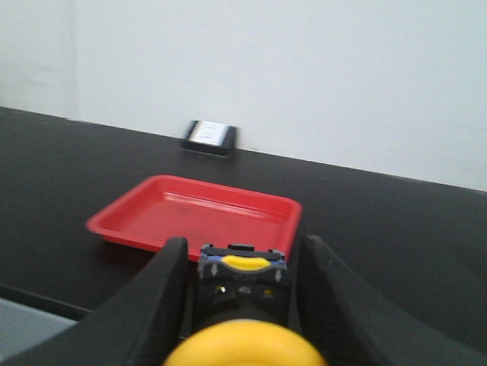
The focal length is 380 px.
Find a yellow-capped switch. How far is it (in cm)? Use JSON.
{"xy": [242, 263], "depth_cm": 11.0}
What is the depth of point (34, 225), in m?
0.668
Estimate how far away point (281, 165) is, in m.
1.058
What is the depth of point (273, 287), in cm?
10.5
